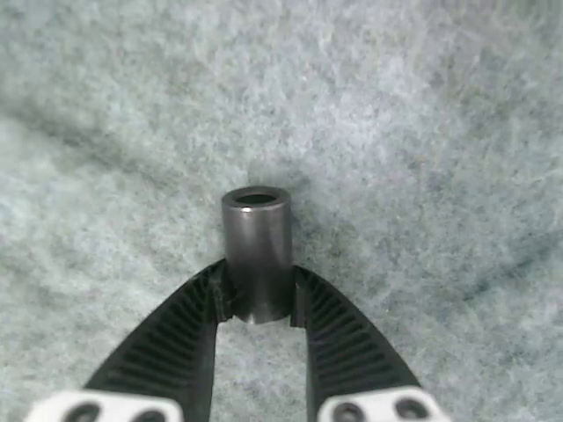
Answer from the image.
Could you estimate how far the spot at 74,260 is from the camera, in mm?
Maybe 115 millimetres.
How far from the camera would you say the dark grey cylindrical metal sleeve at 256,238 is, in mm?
It's 102 millimetres away.
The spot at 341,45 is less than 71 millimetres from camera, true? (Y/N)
N
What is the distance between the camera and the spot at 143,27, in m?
The depth is 0.10 metres.
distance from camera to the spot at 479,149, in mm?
The spot at 479,149 sits about 118 millimetres away.
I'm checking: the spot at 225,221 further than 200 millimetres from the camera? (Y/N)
N
